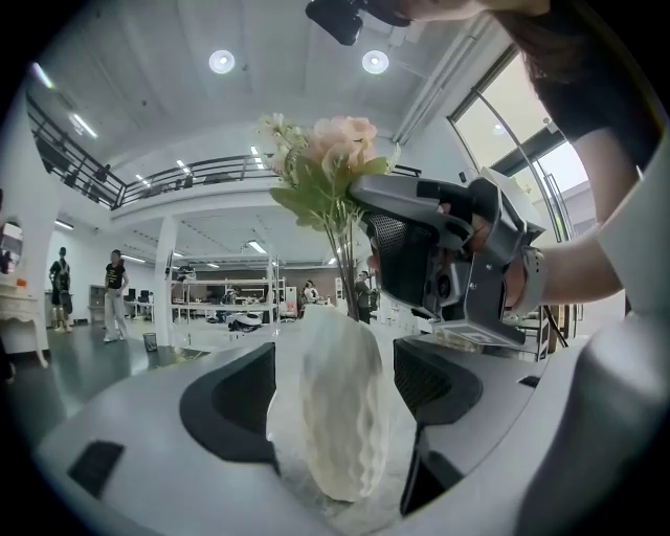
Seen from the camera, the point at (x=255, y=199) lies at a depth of 231cm.
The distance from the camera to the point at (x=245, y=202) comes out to 227cm.
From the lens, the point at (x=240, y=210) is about 240cm away.
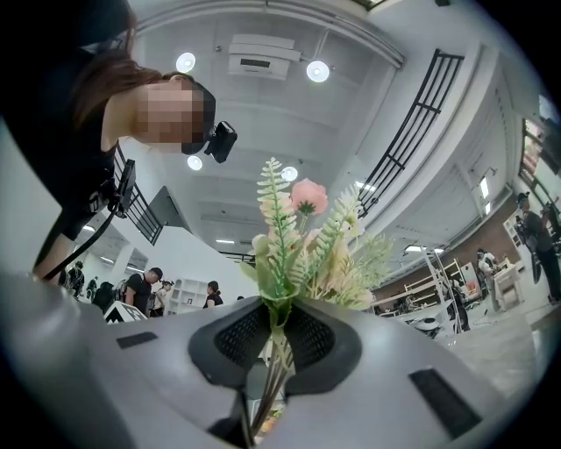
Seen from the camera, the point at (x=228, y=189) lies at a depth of 568cm.
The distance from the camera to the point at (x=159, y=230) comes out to 372cm.
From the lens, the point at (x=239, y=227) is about 761cm away.
